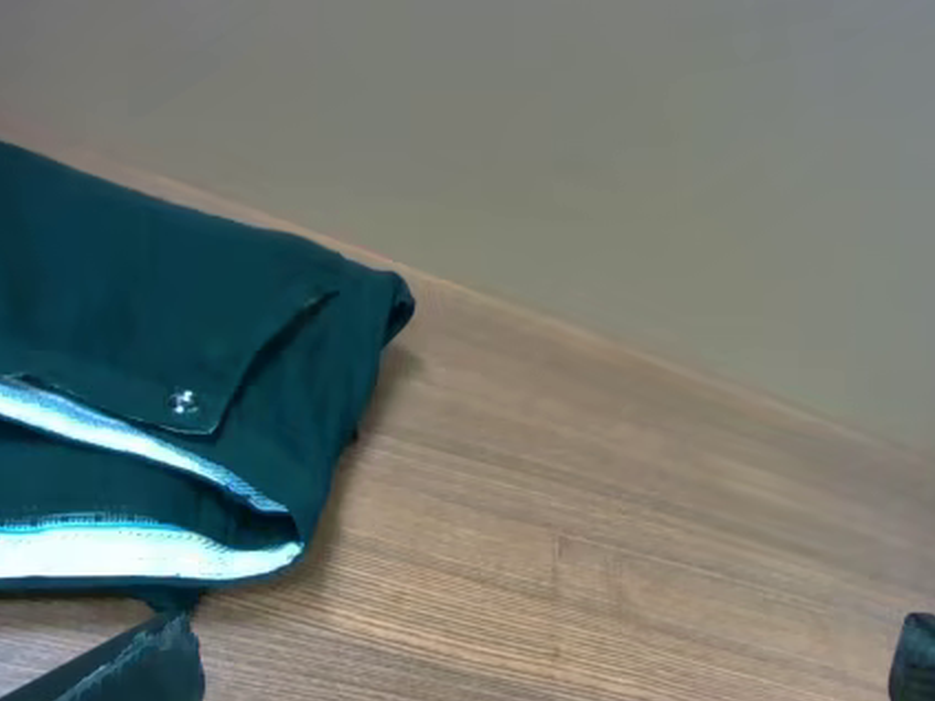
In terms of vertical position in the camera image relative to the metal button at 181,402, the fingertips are further down.
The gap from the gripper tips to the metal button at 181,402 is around 26 centimeters.
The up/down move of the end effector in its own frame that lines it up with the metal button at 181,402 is 6 centimeters down.
